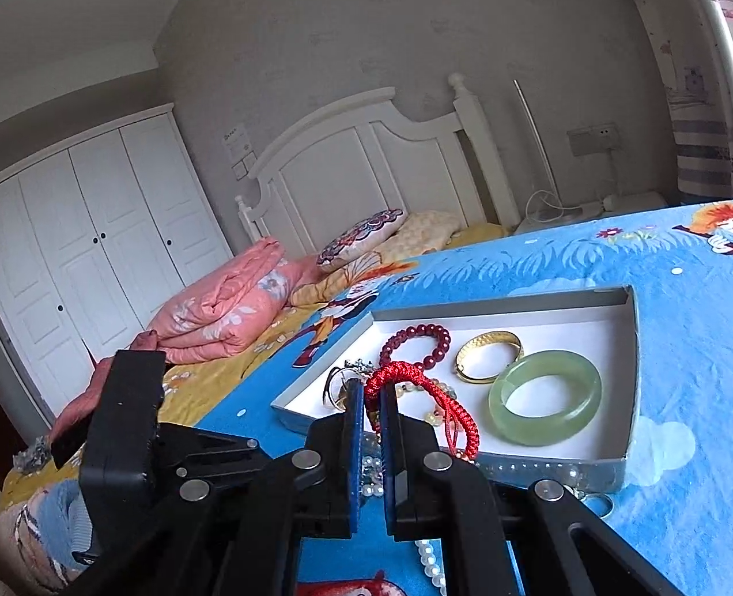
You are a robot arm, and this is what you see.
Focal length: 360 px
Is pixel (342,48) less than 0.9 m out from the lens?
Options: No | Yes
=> No
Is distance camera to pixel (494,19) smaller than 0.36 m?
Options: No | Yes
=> No
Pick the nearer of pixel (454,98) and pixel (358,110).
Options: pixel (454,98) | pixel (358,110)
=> pixel (454,98)
